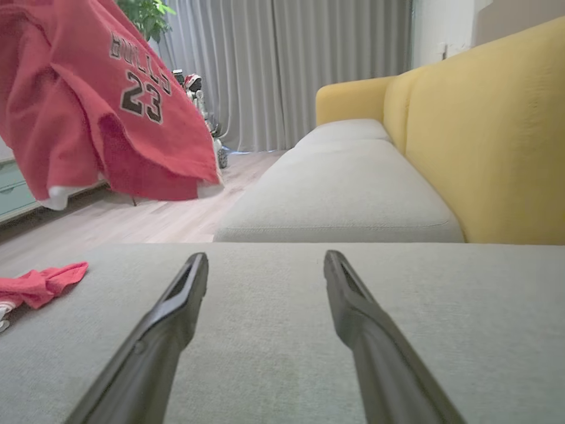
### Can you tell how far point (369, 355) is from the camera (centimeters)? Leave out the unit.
7.2

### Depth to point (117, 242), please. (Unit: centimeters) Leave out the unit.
151.6

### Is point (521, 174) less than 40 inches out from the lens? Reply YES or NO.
YES.

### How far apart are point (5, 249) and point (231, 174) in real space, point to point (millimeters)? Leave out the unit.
1750

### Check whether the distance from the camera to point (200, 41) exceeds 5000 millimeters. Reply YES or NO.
NO.

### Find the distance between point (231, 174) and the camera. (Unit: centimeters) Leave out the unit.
275.7

